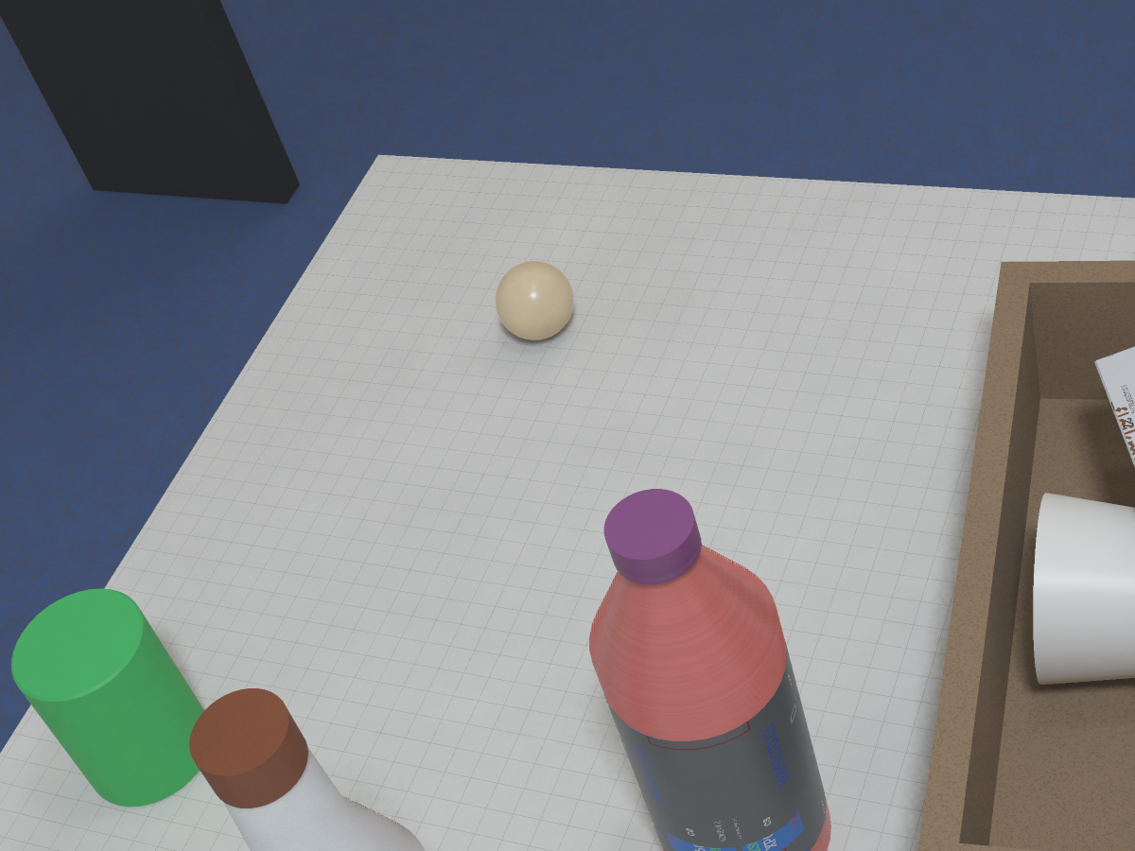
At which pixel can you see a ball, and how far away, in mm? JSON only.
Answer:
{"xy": [534, 300], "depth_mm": 953}

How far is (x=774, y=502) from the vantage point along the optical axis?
2.853ft

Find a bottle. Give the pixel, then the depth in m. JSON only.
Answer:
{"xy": [703, 688], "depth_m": 0.639}

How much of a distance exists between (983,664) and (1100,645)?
0.052 m

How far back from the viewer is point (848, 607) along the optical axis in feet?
2.689

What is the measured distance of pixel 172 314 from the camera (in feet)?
7.234

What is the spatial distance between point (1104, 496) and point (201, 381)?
143.6 centimetres

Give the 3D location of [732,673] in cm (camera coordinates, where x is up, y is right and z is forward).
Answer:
(-8.3, 5.5, 64.1)

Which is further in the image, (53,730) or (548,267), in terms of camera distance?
(548,267)

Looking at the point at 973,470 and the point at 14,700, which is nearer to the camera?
the point at 973,470

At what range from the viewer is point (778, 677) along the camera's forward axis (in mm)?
661

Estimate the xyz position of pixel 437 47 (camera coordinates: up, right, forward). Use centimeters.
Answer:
(48.1, -16.6, 245.2)

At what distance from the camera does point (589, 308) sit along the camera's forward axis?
98.9 centimetres

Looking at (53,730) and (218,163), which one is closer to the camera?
(53,730)

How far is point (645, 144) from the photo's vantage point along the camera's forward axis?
2214 millimetres

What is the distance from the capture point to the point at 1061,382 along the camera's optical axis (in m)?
0.860

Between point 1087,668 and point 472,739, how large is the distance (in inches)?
10.13

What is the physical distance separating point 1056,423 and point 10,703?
1.274m

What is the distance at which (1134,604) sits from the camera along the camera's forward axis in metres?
0.710
